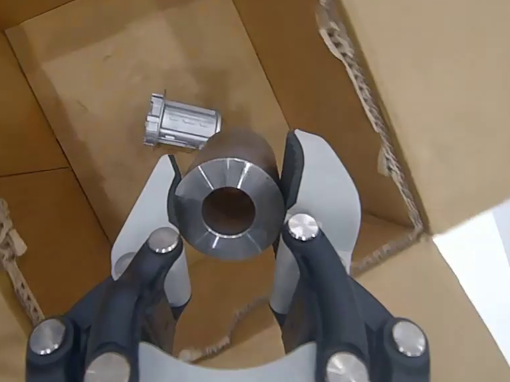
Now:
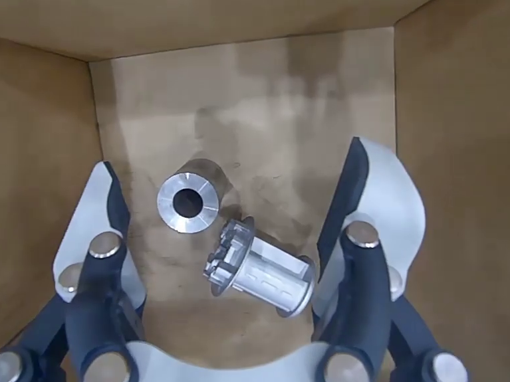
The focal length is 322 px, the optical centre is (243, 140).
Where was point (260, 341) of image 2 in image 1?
hidden
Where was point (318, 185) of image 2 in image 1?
[202, 64]
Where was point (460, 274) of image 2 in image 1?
[283, 42]
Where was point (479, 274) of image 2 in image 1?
[285, 28]
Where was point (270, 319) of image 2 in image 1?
hidden
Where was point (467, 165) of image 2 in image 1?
out of view
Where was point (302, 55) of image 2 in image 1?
out of view
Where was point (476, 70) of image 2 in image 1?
out of view
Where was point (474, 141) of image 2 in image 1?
out of view
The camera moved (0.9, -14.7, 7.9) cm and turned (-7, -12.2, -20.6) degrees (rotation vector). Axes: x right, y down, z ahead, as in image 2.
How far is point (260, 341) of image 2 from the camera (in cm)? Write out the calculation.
In image 1: hidden, so can't triangulate
Depth by eye ≈ 26.0 cm
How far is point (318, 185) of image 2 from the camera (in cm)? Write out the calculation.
In image 1: (202, 64)
Lens distortion: small
Without the rotation = (202, 64) rotated by (7, 12.2, 20.6) degrees = (307, 24)
Shift in y = 24 − 185 = -161 px
Pixels from centre = 24 − 140 = -116 px
Depth = (focal length × move down − pixels from centre × move ahead) ÷ shift = (322 × (-14.7) − (-116) × 7.9) ÷ (-161) = (-4733.4 − (-916.4)) ÷ (-161) = -3817 ÷ (-161) = 23.7 cm
